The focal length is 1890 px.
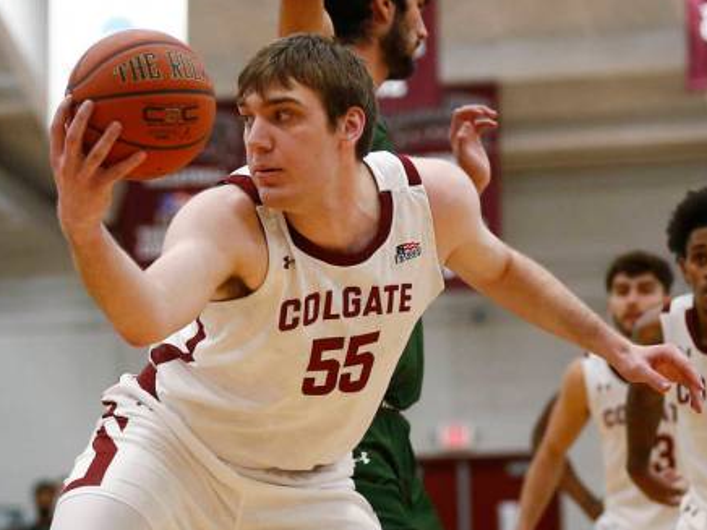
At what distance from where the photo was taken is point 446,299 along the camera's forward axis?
60.7 feet

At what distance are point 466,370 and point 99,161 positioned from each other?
608 inches

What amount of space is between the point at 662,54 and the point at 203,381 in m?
12.1

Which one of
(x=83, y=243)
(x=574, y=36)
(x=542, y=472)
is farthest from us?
(x=574, y=36)

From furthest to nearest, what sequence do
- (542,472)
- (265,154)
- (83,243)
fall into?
(542,472), (265,154), (83,243)

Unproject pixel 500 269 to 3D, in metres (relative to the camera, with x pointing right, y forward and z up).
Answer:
(0.36, 4.64, -0.01)

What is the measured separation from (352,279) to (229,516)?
0.61 m

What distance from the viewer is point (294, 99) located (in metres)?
4.12

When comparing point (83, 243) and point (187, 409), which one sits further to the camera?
point (187, 409)

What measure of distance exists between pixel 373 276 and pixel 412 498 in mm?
1198

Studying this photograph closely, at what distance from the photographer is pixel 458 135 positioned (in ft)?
16.5

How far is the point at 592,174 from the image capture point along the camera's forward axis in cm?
1874

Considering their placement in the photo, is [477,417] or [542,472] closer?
[542,472]

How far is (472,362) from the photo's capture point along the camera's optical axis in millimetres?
18775

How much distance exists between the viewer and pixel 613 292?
8.08 m

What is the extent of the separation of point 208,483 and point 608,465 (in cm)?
377

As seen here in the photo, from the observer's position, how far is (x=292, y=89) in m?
4.12

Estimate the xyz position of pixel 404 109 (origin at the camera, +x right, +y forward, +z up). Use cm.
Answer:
(34, 1266, 104)

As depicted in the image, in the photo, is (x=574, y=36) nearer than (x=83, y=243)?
No

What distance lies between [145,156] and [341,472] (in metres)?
1.17

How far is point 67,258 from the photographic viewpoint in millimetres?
19377

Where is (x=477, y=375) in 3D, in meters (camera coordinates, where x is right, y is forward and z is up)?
(1.23, 18.75, -1.09)

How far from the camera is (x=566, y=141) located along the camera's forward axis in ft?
58.3
